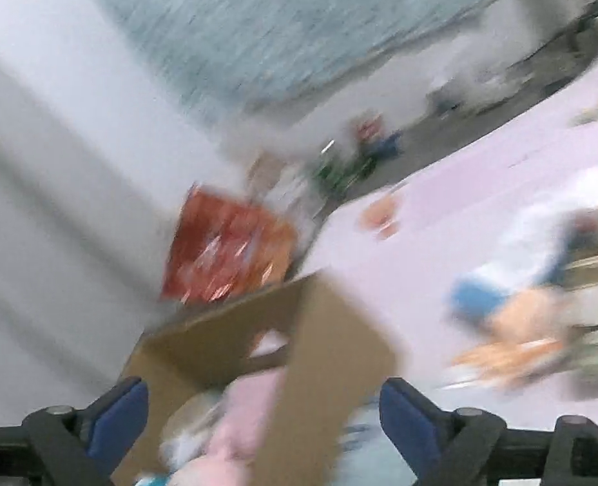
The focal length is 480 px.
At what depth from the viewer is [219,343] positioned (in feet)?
1.549

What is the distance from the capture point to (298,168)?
1946mm

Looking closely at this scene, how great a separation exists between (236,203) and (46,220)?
0.699 metres

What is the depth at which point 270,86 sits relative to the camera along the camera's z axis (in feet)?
6.073

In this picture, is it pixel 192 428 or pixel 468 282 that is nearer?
pixel 468 282

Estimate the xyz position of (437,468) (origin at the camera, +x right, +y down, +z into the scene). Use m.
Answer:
(0.023, 0.036, 0.071)

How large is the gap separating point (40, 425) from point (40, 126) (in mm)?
1646

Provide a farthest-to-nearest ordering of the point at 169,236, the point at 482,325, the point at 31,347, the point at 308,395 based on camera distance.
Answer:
the point at 169,236 → the point at 31,347 → the point at 482,325 → the point at 308,395

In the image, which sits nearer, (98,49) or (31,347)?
(31,347)

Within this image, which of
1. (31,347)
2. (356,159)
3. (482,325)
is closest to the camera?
(482,325)

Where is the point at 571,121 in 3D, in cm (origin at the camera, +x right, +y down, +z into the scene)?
(30.9, -14.2, 47.4)

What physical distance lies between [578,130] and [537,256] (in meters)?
0.196

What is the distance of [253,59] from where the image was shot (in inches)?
70.47

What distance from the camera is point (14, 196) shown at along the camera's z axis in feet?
4.936

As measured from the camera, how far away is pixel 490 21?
1.553 metres

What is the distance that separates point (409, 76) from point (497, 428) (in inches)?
72.62

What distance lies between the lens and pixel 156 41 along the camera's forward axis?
1.791m

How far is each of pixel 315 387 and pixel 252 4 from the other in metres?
1.680

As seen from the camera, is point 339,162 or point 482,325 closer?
point 482,325

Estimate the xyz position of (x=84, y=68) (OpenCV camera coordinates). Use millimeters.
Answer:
(-798, -679, 1617)

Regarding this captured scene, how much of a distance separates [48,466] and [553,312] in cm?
32.2

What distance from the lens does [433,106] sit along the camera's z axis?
5.844 feet

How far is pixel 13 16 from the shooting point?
1.412m
